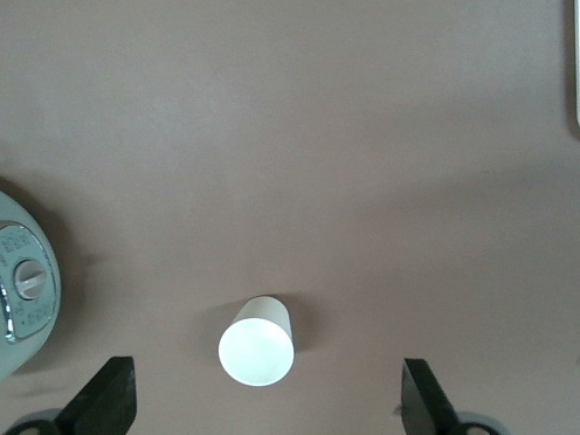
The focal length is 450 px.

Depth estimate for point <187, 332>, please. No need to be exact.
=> 55 cm, roughly.
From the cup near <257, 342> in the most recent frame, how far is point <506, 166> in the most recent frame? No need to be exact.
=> I'd say 33 cm.
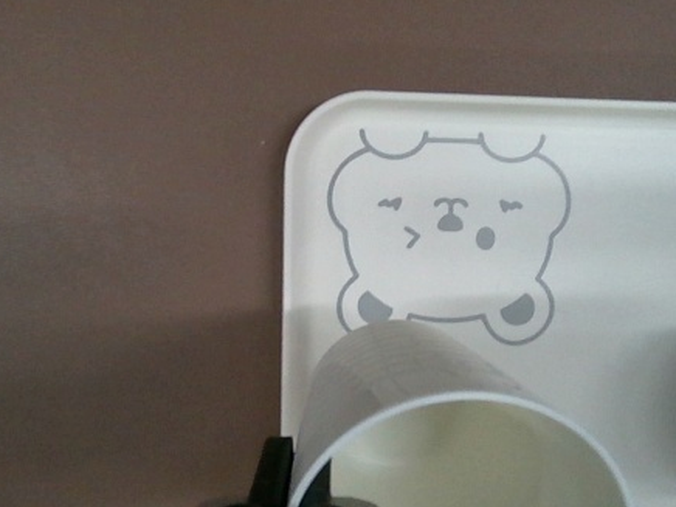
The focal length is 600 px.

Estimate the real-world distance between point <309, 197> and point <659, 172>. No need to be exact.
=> It comes to 15 cm.
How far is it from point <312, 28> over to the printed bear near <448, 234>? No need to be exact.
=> Estimated: 10 cm.
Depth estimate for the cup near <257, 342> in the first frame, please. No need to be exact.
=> That's 46 cm.
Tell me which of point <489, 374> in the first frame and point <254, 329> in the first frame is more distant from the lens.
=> Point <489, 374> in the first frame, I'd say.
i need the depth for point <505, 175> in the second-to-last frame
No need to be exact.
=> It's about 49 cm away.
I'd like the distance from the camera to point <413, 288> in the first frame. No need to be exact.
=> The camera is 53 cm from point <413, 288> in the first frame.
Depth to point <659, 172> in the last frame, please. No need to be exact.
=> Estimated at 26 cm.
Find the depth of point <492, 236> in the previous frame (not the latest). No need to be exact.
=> Close to 51 cm.
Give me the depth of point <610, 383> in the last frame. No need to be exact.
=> 27 cm, roughly.
